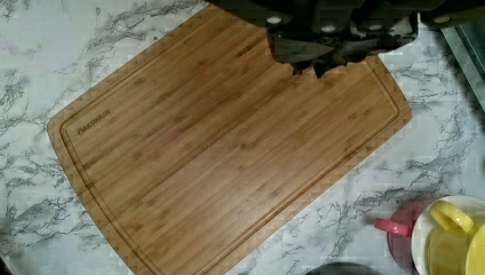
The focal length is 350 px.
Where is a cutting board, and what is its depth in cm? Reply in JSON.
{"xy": [229, 149], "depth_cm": 45.8}
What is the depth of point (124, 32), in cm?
50.6
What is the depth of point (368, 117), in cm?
46.9
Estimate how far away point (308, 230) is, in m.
0.458
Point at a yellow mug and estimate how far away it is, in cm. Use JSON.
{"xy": [452, 241], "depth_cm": 32.9}
